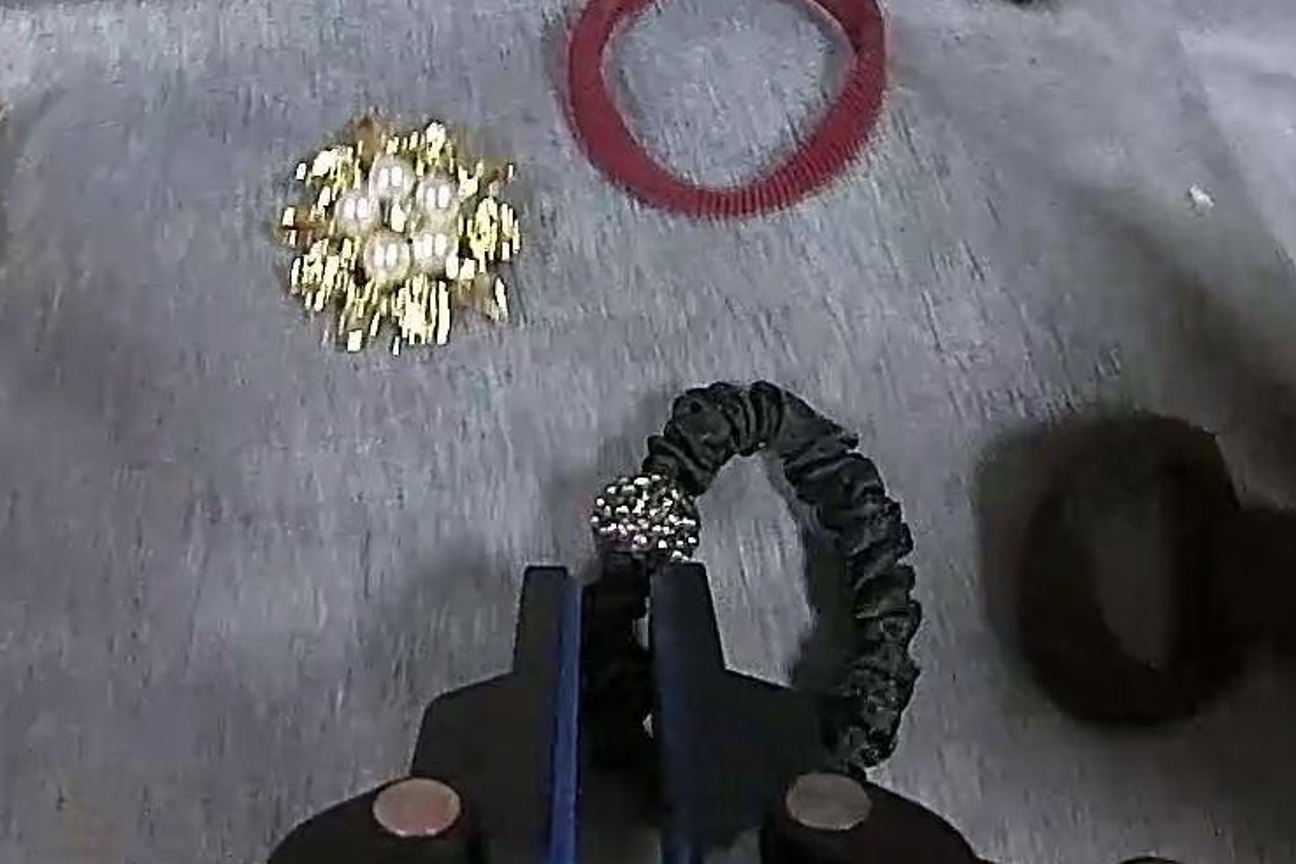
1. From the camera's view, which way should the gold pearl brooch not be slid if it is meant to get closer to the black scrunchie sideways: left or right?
Left.
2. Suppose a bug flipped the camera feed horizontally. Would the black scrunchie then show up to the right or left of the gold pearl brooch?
Left.
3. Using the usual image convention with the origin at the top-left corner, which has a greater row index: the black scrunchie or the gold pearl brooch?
The black scrunchie.
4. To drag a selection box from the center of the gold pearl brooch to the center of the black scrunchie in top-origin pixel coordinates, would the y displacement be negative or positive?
Positive.
